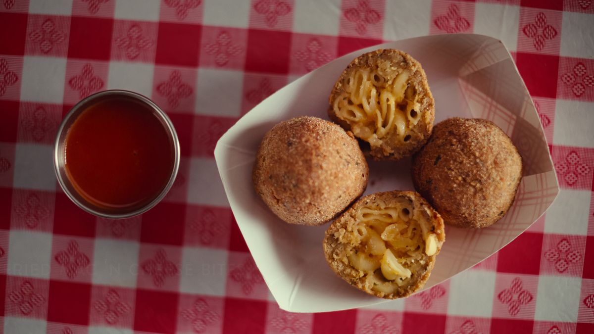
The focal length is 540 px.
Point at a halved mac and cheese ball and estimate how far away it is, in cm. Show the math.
Pixel: (386, 243)
Opposite edges: (326, 261), (443, 225)
Apparent size = sqrt((443 - 326)^2 + (261 - 225)^2) = 122 px
Actual size: about 5.9 cm
Depth = focal length * actual size / apparent size = 540 * 5.9 / 122 = 26.1 cm
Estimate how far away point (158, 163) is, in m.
0.280
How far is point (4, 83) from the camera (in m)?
0.314
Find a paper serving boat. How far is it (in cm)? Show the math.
Pixel: (454, 95)
Opposite edges: (243, 233), (530, 100)
Apparent size = sqrt((530 - 243)^2 + (233 - 100)^2) = 316 px
Actual size: about 16.8 cm
Depth = focal length * actual size / apparent size = 540 * 16.8 / 316 = 28.7 cm
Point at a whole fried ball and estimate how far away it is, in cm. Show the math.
Pixel: (309, 170)
Opposite edges: (253, 170), (368, 171)
Apparent size = sqrt((368 - 253)^2 + (171 - 170)^2) = 115 px
Actual size: about 5.4 cm
Depth = focal length * actual size / apparent size = 540 * 5.4 / 115 = 25.4 cm
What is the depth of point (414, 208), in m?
0.262
